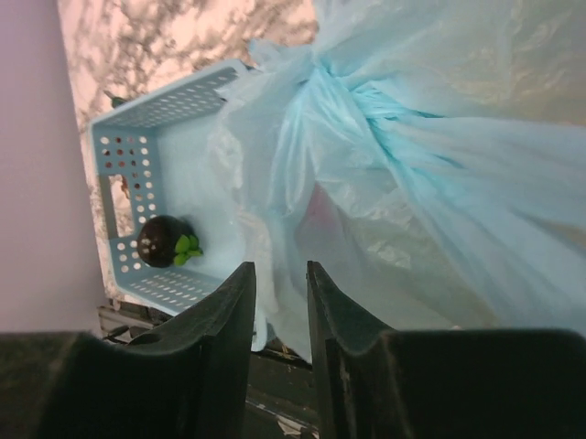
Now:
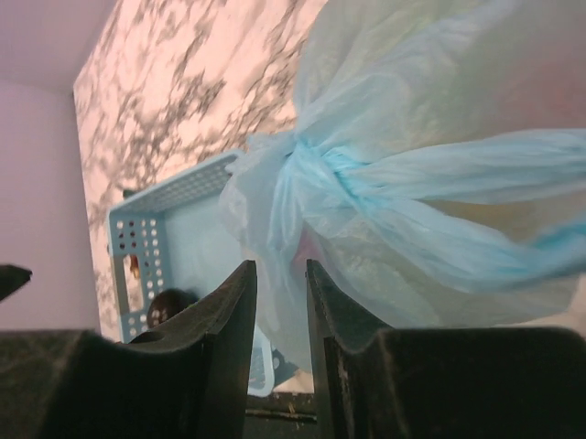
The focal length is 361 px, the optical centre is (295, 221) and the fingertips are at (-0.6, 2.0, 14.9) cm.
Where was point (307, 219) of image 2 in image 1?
[322, 183]
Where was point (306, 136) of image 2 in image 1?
[329, 59]
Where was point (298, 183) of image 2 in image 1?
[312, 129]
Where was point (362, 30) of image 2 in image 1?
out of view
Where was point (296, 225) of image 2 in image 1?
[304, 186]
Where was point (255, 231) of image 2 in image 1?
[253, 190]
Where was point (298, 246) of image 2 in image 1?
[308, 212]
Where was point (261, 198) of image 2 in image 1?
[261, 146]
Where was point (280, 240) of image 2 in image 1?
[283, 204]
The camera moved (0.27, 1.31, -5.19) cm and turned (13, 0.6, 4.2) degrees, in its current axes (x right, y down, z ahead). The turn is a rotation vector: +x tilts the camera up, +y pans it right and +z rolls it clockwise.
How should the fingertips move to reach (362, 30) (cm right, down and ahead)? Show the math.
Match in image 1: out of view, so can't triangulate
Estimated depth ≈ 17.0 cm
Right of the camera = (x - centre x) × depth / focal length = (362 - 295) × 17.0 / 361 = 3.2 cm
Down from the camera = (y - centre y) × depth / focal length = (30 - 221) × 17.0 / 361 = -9.0 cm
Offset = (right, down, depth) - fingertips = (3.2, -9.0, 17.0) - (-0.6, 2.0, 14.9) = (3.8, -11.0, 2.1) cm
Would closing now pinch that exact spot? no
